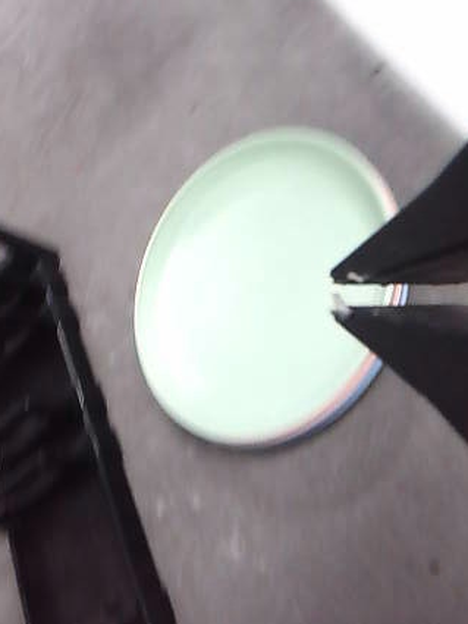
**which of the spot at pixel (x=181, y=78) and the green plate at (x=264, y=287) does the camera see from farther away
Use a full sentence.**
Depth comparison of the spot at pixel (x=181, y=78) and the green plate at (x=264, y=287): the farther is the spot at pixel (x=181, y=78).

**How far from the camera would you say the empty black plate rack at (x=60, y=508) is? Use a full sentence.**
The z-distance from the camera to the empty black plate rack at (x=60, y=508) is 20 inches.

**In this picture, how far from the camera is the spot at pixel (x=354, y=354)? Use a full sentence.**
Looking through the camera, the spot at pixel (x=354, y=354) is about 16 inches away.

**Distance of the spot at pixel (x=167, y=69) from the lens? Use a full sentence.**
The camera depth at the spot at pixel (x=167, y=69) is 23 inches.

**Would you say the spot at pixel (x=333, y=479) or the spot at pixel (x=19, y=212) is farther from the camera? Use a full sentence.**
Comparing the spot at pixel (x=19, y=212) and the spot at pixel (x=333, y=479), the more distant object is the spot at pixel (x=19, y=212).

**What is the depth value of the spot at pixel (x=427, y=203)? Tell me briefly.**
The depth of the spot at pixel (x=427, y=203) is 3 inches.

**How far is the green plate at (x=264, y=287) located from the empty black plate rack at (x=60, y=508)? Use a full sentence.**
The direct distance between the green plate at (x=264, y=287) and the empty black plate rack at (x=60, y=508) works out to 9 inches.

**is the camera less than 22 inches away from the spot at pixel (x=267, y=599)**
yep

